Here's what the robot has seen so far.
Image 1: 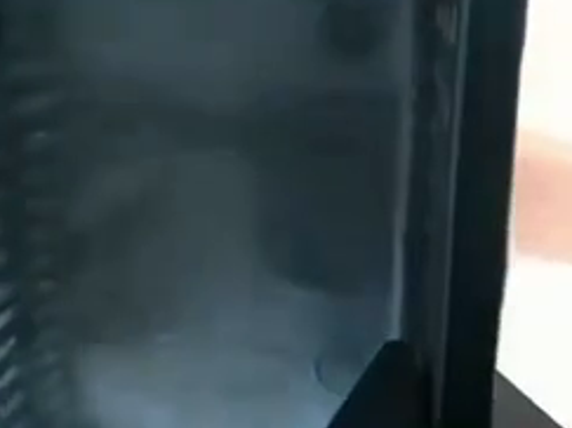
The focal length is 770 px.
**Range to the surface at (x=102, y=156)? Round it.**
It's about 9 inches away.

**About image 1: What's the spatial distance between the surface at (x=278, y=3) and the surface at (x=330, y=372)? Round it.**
approx 4 inches

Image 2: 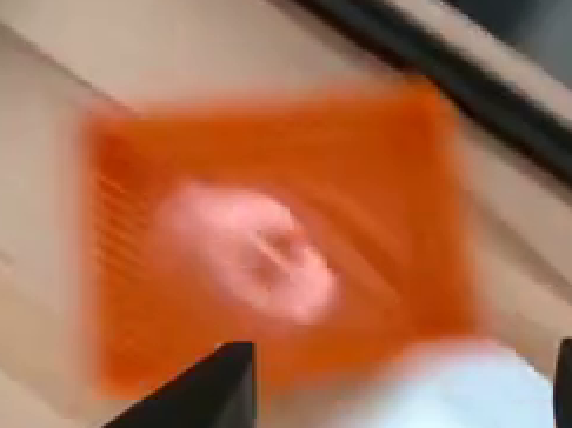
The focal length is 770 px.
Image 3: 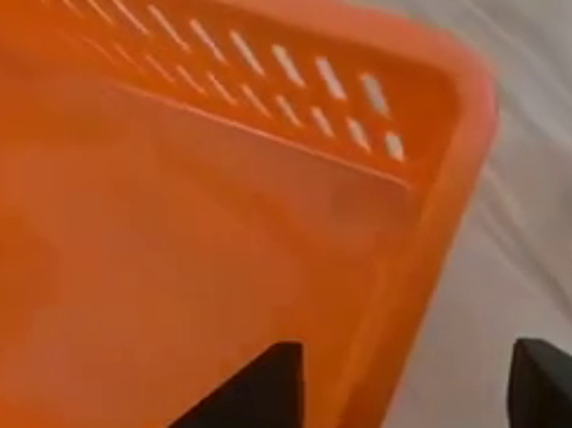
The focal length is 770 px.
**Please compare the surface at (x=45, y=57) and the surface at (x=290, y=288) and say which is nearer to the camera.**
Going with the surface at (x=290, y=288).

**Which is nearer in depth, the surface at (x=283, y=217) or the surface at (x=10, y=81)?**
The closer one is the surface at (x=283, y=217).

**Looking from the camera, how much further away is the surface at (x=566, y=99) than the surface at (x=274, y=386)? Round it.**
2 inches more distance.

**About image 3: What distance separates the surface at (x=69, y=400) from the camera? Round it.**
The depth is 7 inches.

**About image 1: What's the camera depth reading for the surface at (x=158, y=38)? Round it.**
The depth is 8 inches.

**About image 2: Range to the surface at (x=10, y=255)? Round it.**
14 inches or so.

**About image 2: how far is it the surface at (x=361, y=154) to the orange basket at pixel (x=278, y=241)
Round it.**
It comes to 2 inches.

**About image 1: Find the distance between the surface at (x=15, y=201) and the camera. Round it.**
I'd say 9 inches.

